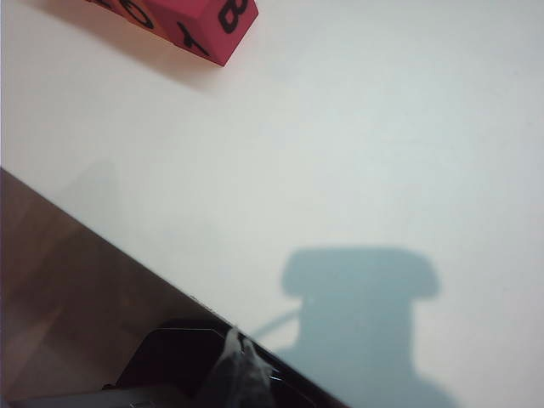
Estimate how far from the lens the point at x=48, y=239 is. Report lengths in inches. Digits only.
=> 46.0
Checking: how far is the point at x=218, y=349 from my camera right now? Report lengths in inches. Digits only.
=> 34.1
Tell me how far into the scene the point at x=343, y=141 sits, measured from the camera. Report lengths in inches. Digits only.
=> 9.9
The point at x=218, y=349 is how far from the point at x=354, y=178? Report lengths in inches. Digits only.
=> 28.9
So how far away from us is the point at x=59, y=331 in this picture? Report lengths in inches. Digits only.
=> 42.5
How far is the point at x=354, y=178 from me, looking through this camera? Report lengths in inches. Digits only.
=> 9.6
